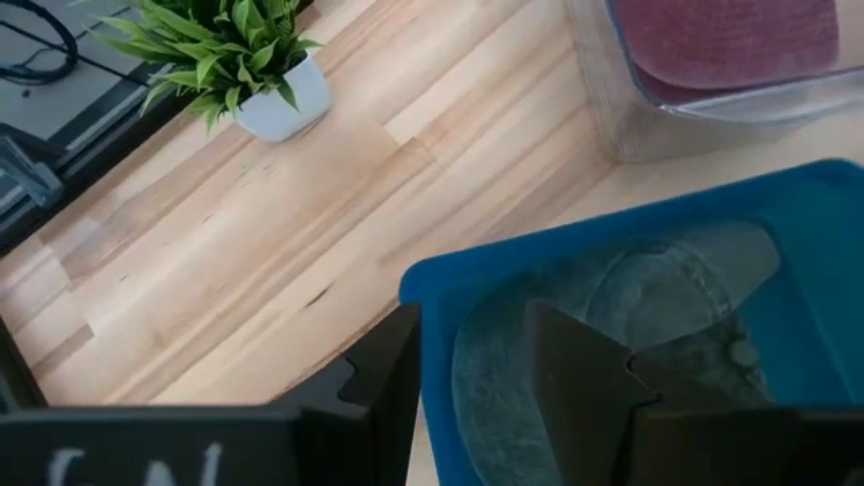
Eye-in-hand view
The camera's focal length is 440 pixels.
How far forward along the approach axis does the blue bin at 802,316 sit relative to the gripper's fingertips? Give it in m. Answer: approx. 0.147 m
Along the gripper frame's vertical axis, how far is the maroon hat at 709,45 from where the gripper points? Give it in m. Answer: up 0.077 m
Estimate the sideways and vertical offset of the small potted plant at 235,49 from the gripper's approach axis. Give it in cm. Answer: left 11.9 cm, up 7.6 cm
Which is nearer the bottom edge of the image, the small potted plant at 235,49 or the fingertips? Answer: the fingertips
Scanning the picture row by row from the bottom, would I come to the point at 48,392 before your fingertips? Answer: yes
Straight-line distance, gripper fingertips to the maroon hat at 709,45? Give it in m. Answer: approx. 0.217 m
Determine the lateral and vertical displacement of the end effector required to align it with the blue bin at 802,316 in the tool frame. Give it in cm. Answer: right 22.2 cm, down 8.0 cm
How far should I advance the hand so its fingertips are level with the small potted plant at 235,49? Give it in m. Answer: approx. 0.160 m
